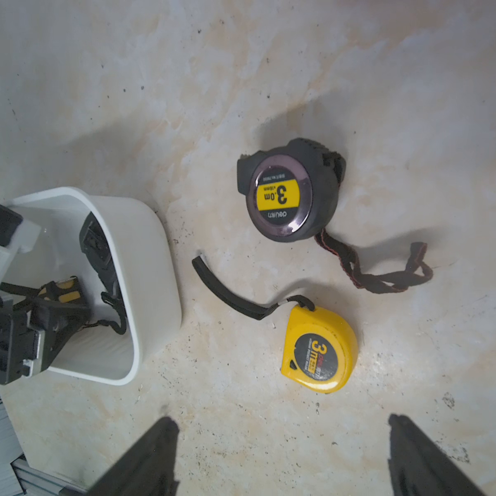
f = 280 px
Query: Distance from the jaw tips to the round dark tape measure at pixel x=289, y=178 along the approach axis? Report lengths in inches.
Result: 4.4 in or so.
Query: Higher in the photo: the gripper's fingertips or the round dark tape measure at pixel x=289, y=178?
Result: The round dark tape measure at pixel x=289, y=178 is higher in the photo.
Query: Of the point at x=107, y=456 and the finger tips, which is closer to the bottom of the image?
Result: The point at x=107, y=456 is closer to the bottom edge than the finger tips.
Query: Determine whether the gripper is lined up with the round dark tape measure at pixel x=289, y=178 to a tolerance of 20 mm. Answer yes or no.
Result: no
